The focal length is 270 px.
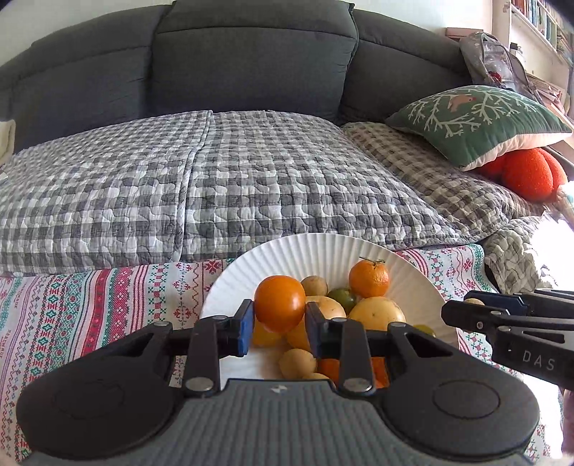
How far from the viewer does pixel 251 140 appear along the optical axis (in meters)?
0.468

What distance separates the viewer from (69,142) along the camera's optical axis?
50.2 cm

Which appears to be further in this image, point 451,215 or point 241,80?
point 241,80

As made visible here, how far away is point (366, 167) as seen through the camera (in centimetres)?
40.1

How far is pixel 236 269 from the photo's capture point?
0.764ft

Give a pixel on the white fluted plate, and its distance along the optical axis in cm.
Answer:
[251, 262], 24.3 cm

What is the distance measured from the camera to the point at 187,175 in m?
0.308

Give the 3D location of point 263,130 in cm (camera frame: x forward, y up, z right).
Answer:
(53.6, 24.7, -3.3)

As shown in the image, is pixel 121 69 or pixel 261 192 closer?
pixel 261 192

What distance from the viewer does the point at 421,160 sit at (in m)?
0.472

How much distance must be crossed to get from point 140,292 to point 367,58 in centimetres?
82.4

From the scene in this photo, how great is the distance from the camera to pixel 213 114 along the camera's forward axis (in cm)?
61.2

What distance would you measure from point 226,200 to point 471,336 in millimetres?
313

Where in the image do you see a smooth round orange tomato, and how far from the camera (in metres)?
(280, 303), 0.143 metres

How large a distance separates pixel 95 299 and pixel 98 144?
1.332 feet

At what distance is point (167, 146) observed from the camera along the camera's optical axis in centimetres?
40.4

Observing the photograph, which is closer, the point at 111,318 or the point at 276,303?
the point at 276,303

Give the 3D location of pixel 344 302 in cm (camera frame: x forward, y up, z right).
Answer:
(21.8, -4.8, 5.6)

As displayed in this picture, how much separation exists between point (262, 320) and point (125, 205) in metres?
0.230
